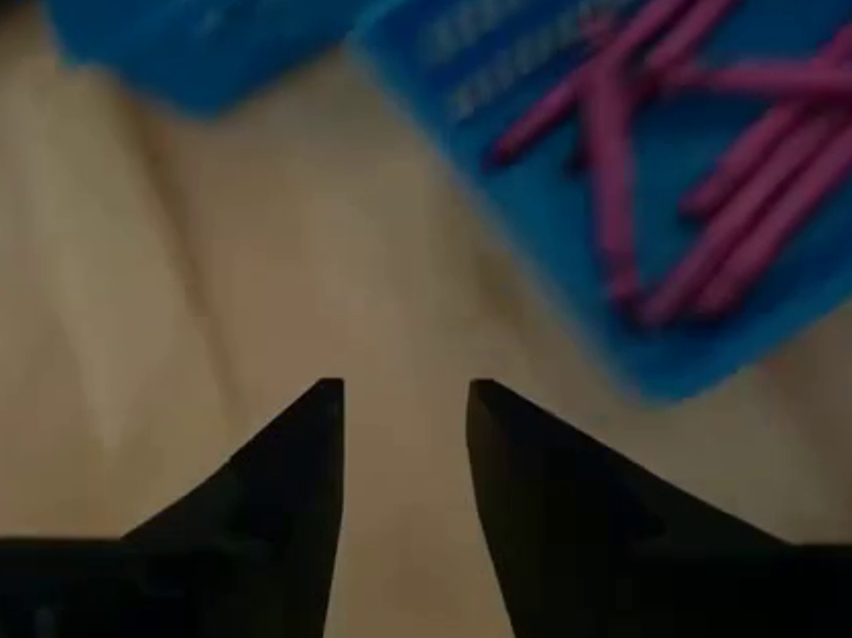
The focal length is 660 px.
Is the blue tray at [472, 47] right of the claw? Write 1 for yes and 0 for no.
Answer: 1
which direction does the blue tray at [472, 47] need to be dragged to reach the magenta-pink crayon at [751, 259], right or left?
Answer: right
Gripper should close in on the blue tray at [472, 47]. Down or up in the image?
Answer: up
